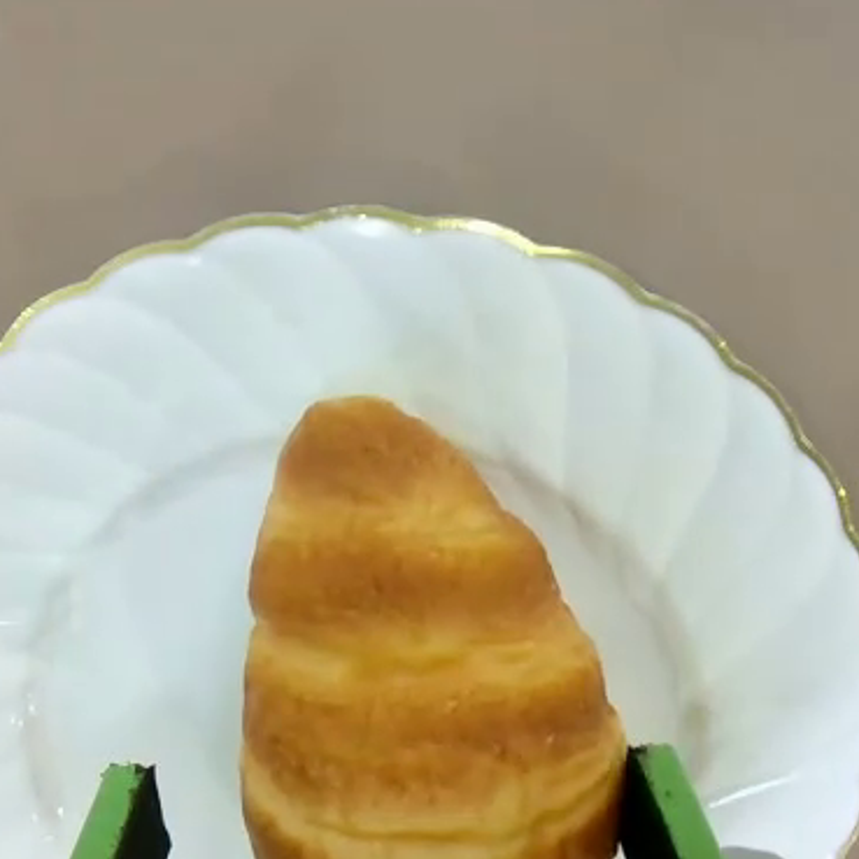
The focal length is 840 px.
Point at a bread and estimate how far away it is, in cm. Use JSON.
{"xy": [431, 762], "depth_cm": 12.2}
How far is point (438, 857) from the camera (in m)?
0.122
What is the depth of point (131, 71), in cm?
14.0
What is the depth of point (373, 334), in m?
0.140
